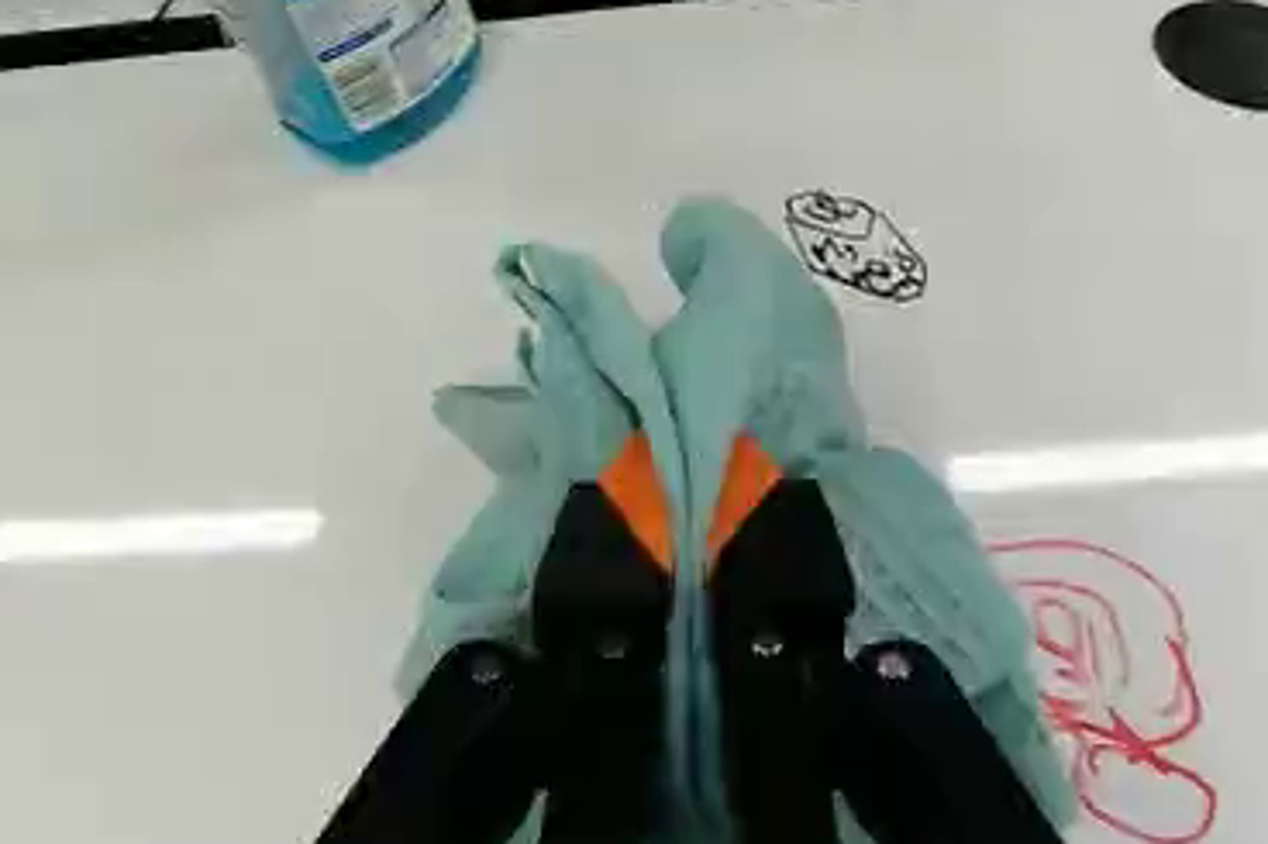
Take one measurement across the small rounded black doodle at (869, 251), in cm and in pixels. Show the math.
Actual size ≈ 7.2 cm
Edges: (783, 209), (925, 279)
Size in pixels = sqrt((925 - 783)^2 + (279 - 209)^2) = 158 px
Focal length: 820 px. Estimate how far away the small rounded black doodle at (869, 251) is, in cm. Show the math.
Depth = focal length * actual size / size in pixels = 820 * 7.2 / 158 = 37.4 cm
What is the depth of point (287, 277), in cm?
37.8
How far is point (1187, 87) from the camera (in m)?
0.41
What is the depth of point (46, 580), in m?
0.30
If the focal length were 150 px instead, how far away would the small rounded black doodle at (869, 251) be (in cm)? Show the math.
Depth = focal length * actual size / size in pixels = 150 * 7.2 / 158 = 6.8 cm
